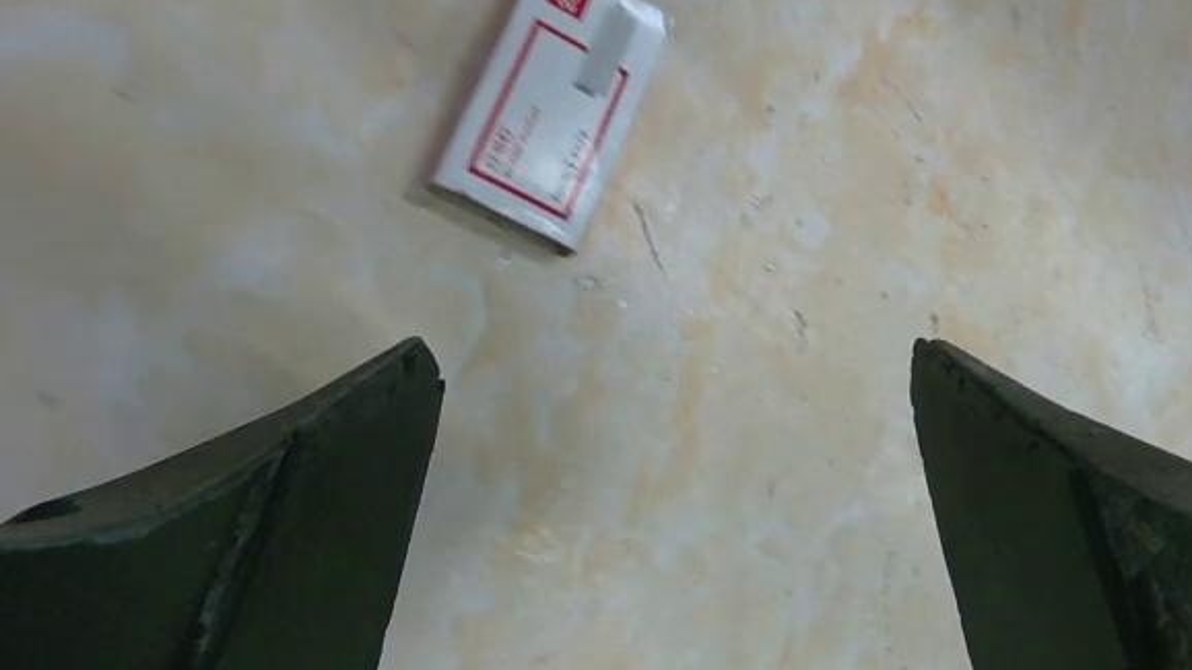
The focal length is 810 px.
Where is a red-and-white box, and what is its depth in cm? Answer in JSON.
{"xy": [533, 149], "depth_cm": 19.1}
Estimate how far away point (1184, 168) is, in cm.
33.7
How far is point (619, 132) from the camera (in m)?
0.202
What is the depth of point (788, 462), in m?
0.233
